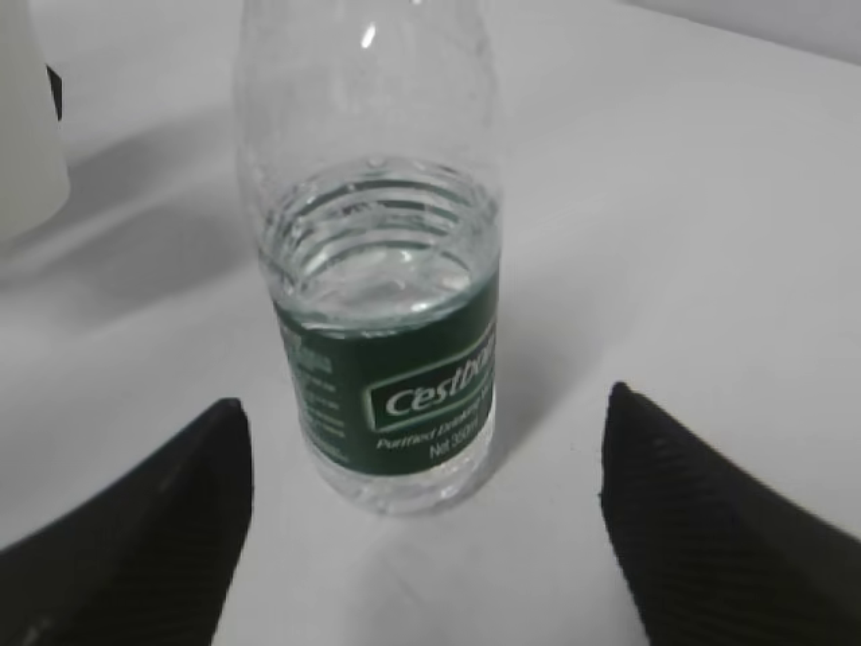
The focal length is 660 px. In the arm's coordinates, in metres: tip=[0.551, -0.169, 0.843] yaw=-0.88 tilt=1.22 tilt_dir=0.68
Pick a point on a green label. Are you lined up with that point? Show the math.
Green label: pixel (393, 404)
Going straight down, the gripper lands at: (415, 602)
Gap right in the picture ≈ -0.006 m
Gap up in the picture ≈ 0.024 m
Picture right, in the arm's axes = (cos(yaw), sin(yaw)) = (cos(-0.88), sin(-0.88)) = (0.637, -0.771)
Picture up, in the arm's axes = (-sin(yaw), cos(yaw)) = (0.771, 0.637)
Move = gap right × picture right + gap up × picture up = -0.006 × (0.637, -0.771) + 0.024 × (0.771, 0.637) = (0.015, 0.020) m
Goal = tip + move = (0.551, -0.169) + (0.015, 0.020) = (0.566, -0.149) m
Length of the move = √(0.015² + 0.020²) = 0.025 m
Lined up (within 0.02 m)? 0.025 ≥ 0.02, so no
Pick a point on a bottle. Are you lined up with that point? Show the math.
Bottle: pixel (366, 97)
Going straight down, the gripper lands at: (415, 602)
Gap right in the picture ≈ -0.029 m
Gap up in the picture ≈ 0.303 m
Picture right, in the arm's axes = (cos(yaw), sin(yaw)) = (cos(-0.88), sin(-0.88)) = (0.637, -0.771)
Picture up, in the arm's axes = (-sin(yaw), cos(yaw)) = (0.771, 0.637)
Move = gap right × picture right + gap up × picture up = -0.029 × (0.637, -0.771) + 0.303 × (0.771, 0.637) = (0.215, 0.215) m
Goal = tip + move = (0.551, -0.169) + (0.215, 0.215) = (0.766, 0.046) m
Length of the move = √(0.215² + 0.215²) = 0.304 m
Lined up (within 0.02 m)? 0.304 ≥ 0.02, so no
